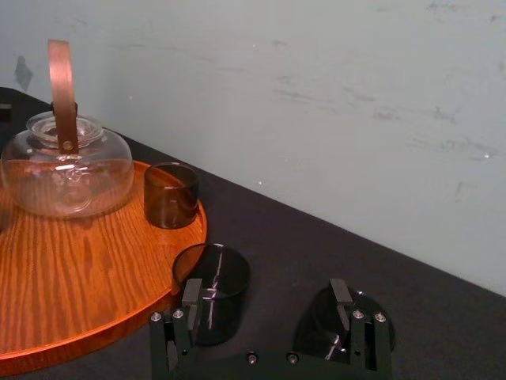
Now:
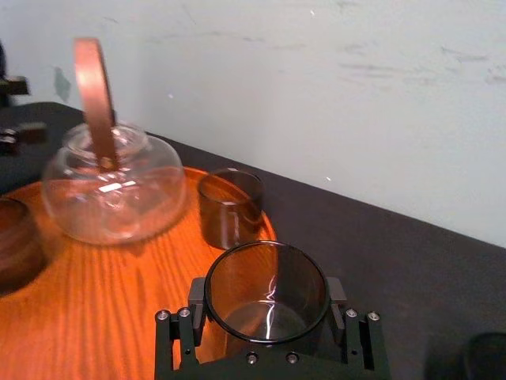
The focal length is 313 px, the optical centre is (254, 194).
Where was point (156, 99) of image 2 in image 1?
[114, 98]
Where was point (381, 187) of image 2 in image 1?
[300, 192]
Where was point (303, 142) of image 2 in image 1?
[241, 150]
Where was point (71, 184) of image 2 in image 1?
[30, 161]
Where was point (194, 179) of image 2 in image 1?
[141, 171]
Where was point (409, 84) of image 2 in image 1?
[323, 111]
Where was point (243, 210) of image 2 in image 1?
[181, 196]
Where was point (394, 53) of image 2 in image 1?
[312, 86]
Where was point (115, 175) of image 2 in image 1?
[74, 157]
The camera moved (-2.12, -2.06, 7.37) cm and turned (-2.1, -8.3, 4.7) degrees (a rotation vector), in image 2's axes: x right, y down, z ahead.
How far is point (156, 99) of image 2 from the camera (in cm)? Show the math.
Same point in image 1: (114, 98)
Lens distortion: small
Without the rotation = (114, 98) rotated by (2.1, 8.3, -4.7) degrees = (157, 100)
Shift in x = 157 - 156 = 1 px, too small to triangulate
Depth ≈ 54.7 cm
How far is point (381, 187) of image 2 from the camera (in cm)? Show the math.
Same point in image 1: (300, 192)
Lens distortion: small
Without the rotation = (300, 192) rotated by (2.1, 8.3, -4.7) degrees = (347, 174)
Shift in x = 347 - 381 = -34 px
Pixels from centre = 347 - 254 = 93 px
Depth = (focal length · move right - pixels from centre · move ahead) / shift = (313 · (-2.12) - 93 · 7.37) / (-34) = (-663.56 - 685.41) / (-34) = -1348.97 / (-34) = 39.7 cm
